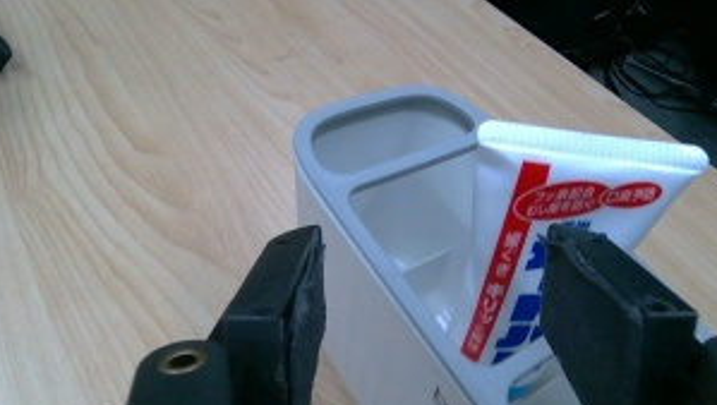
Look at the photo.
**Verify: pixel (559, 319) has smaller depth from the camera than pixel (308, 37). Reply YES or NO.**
YES

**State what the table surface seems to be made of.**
Wood or wood-effect laminate

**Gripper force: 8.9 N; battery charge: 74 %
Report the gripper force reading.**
8.9 N

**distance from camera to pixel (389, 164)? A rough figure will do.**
18 centimeters

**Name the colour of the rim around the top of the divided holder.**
Grey

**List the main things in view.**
A tube with Japanese writing in a divided holder on a table, black gripper fingers, and some dark cables in the background.

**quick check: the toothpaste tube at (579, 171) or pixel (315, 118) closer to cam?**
the toothpaste tube at (579, 171)

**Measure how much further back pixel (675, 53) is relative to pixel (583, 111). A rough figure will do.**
136 centimeters

